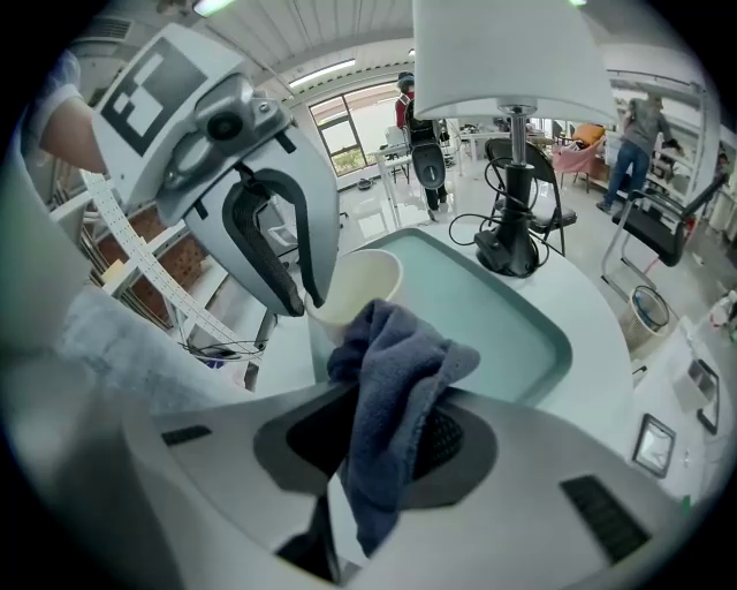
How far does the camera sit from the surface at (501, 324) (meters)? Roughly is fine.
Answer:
about 0.17 meters
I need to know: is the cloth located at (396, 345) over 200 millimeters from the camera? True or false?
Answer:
false
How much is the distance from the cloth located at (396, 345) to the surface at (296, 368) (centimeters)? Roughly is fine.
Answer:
about 17 centimeters
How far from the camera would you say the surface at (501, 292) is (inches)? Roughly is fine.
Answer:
about 7 inches
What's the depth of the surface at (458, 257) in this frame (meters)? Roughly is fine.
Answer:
about 0.25 meters
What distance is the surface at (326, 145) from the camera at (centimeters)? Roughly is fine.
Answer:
about 326 centimeters
